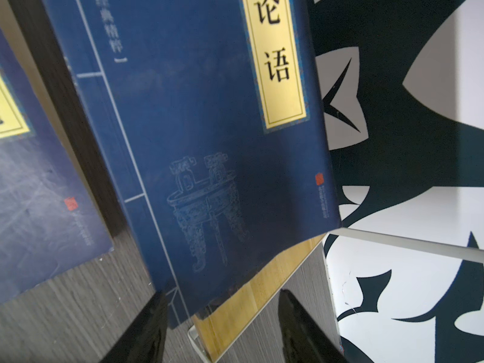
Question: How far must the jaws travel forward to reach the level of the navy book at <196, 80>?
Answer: Around 5.1 centimetres forward.

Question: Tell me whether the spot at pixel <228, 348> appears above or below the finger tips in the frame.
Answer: The spot at pixel <228, 348> appears below the finger tips in the frame.

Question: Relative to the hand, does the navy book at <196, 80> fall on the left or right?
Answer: Left, that's it.

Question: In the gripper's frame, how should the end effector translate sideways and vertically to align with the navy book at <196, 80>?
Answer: It's 1.3 centimetres left and 8.5 centimetres up in the gripper's frame.

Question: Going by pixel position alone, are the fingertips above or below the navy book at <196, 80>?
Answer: The fingertips appear below the navy book at <196, 80> in the camera image.

